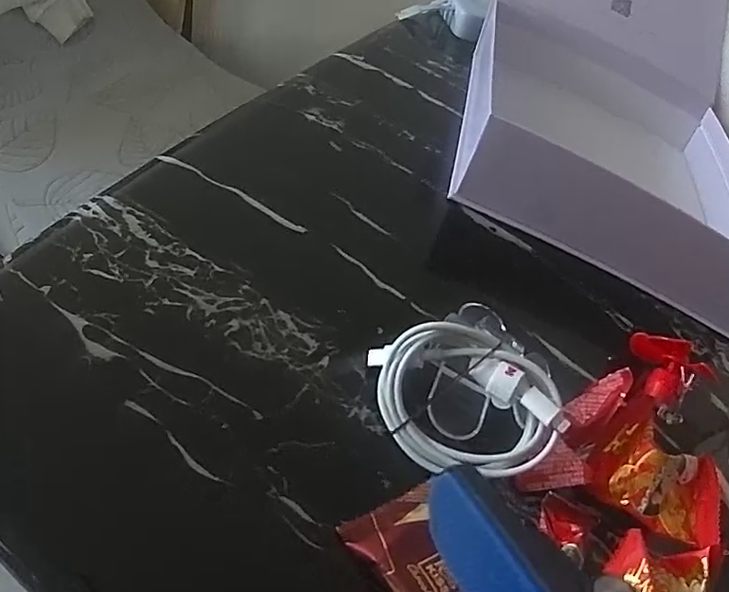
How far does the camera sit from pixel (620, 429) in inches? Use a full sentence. Seen from the camera, pixel (620, 429) lies at a depth of 10.0 inches.
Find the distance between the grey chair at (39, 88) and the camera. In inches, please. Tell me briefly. The depth at the grey chair at (39, 88) is 29.2 inches.
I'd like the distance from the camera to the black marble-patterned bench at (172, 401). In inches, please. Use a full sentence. The z-distance from the camera to the black marble-patterned bench at (172, 401) is 8.6 inches.
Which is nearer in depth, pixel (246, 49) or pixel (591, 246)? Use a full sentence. Between pixel (246, 49) and pixel (591, 246), the one closer to the camera is pixel (591, 246).
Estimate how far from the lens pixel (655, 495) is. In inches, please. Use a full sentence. In this image, the depth of pixel (655, 495) is roughly 8.9 inches.
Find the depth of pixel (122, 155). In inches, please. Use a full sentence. Seen from the camera, pixel (122, 155) lies at a depth of 29.5 inches.
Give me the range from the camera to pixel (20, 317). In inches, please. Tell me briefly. The depth at pixel (20, 317) is 8.6 inches.
